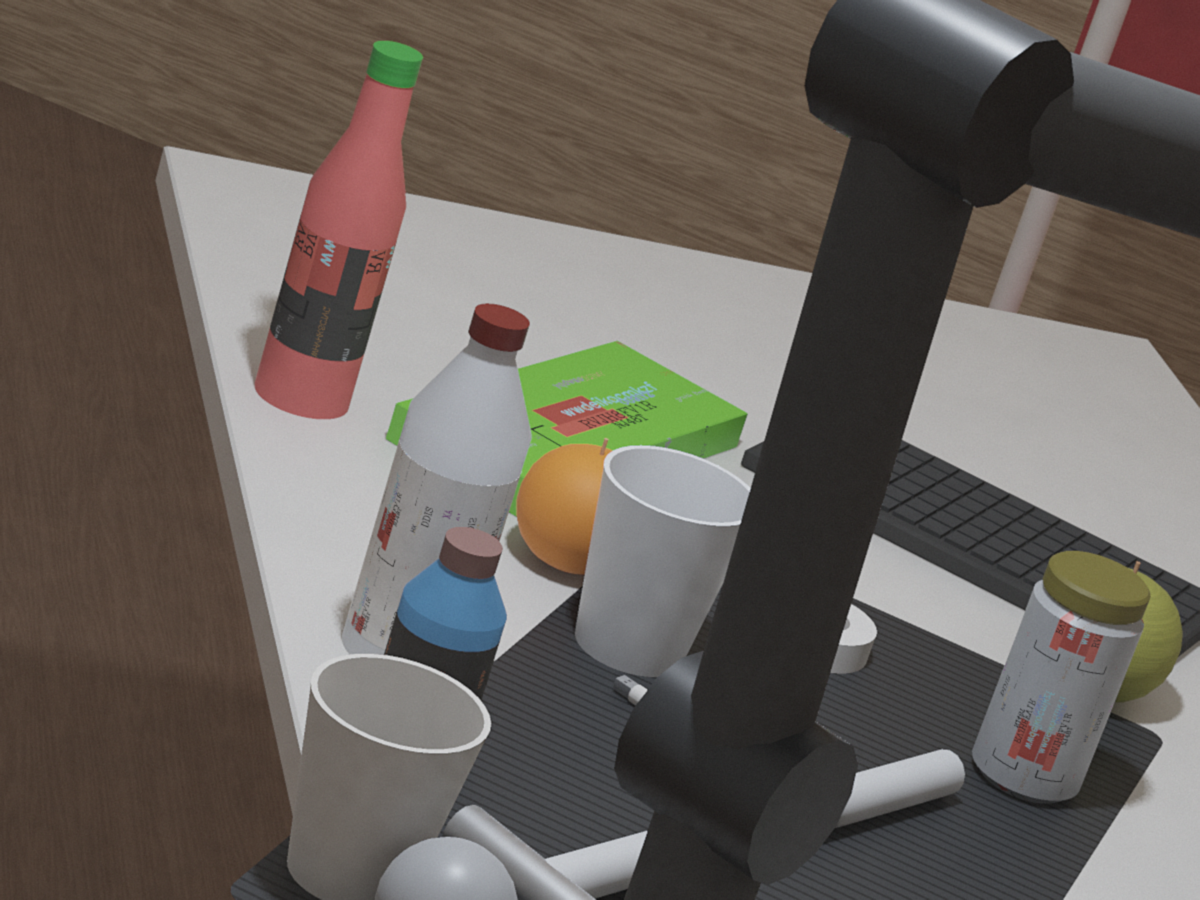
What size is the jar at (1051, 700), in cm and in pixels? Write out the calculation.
Actual span ≈ 14.1 cm
Edges: (1014, 796), (1108, 559)
Apparent span = √((1108 − 1014)² + (796 − 559)²) = 255 px
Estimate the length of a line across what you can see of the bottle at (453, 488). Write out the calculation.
Actual span ≈ 6.6 cm
Edges: (390, 469), (510, 505)
Apparent span = √((510 − 390)² + (505 − 469)²) = 125 px
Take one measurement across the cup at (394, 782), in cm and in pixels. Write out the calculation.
Actual span ≈ 7.6 cm
Edges: (299, 770), (459, 791)
Apparent span = √((459 − 299)² + (791 − 770)²) = 161 px
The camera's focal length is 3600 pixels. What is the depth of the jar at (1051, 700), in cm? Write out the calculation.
Distance = focal length × actual span / apparent span = 3600 × 14.1 / 255 = 199.1 cm
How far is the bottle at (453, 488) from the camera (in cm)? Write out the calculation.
Distance = focal length × actual span / apparent span = 3600 × 6.6 / 125 = 190.1 cm
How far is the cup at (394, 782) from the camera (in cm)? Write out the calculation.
Distance = focal length × actual span / apparent span = 3600 × 7.6 / 161 = 169.9 cm
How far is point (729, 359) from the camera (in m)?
2.47
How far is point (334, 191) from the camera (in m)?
2.13
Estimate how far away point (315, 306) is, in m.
2.16
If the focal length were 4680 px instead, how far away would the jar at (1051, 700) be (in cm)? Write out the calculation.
Distance = focal length × actual span / apparent span = 4680 × 14.1 / 255 = 258.8 cm
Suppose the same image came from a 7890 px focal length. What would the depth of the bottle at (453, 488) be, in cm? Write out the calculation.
Distance = focal length × actual span / apparent span = 7890 × 6.6 / 125 = 416.6 cm
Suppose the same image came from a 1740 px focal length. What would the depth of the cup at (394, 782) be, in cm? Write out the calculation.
Distance = focal length × actual span / apparent span = 1740 × 7.6 / 161 = 82.1 cm
